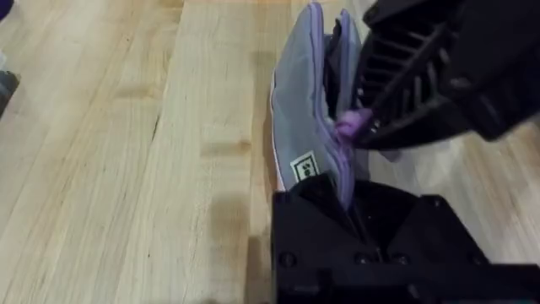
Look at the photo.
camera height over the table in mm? 251mm
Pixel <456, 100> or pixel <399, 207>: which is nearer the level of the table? pixel <399, 207>
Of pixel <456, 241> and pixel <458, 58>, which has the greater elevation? pixel <458, 58>
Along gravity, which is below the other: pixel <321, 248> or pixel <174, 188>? pixel <174, 188>
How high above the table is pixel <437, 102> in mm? 167mm
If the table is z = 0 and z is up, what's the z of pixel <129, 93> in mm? 0mm
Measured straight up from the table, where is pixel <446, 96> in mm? 171mm
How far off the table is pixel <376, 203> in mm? 129mm
